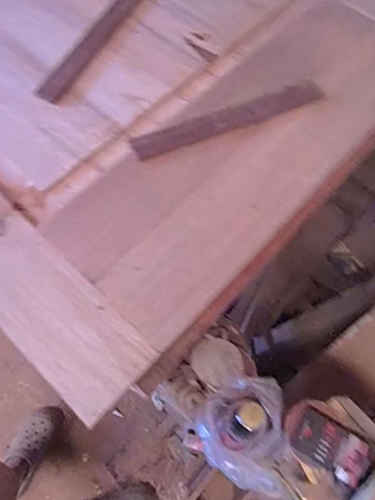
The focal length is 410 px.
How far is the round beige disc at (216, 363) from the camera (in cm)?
67.9
